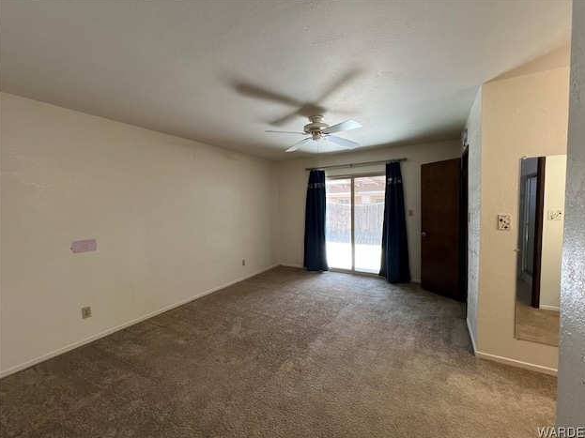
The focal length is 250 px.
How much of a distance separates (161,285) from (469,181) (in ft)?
12.7

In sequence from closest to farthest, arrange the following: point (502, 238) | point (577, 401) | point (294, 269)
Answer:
point (577, 401) < point (502, 238) < point (294, 269)

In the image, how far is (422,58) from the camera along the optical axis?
1.66 metres

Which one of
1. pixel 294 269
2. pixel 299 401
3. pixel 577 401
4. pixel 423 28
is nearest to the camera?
pixel 577 401

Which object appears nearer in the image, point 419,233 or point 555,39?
point 555,39

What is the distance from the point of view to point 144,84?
198 centimetres

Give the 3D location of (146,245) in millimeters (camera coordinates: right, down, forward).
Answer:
(-1809, 326, 3073)

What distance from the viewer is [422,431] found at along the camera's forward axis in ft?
4.81

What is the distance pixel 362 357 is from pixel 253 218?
3.27 metres

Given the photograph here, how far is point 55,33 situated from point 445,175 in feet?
13.6

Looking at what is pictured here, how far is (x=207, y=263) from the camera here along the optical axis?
3.89 metres

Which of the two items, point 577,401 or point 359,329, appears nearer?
point 577,401

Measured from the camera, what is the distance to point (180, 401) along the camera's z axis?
1.74m

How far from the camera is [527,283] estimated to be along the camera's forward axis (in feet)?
6.42

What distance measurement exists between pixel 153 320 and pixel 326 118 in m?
3.14

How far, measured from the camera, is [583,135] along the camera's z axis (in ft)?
1.95

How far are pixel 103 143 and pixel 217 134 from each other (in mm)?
1251

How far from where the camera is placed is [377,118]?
9.30 ft

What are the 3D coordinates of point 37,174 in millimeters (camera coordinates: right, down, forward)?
(-2270, -392, 2224)

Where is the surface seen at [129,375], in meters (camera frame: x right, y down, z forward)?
(-1.33, 1.28, 2.02)

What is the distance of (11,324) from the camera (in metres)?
2.09

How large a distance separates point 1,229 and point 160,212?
1370 millimetres
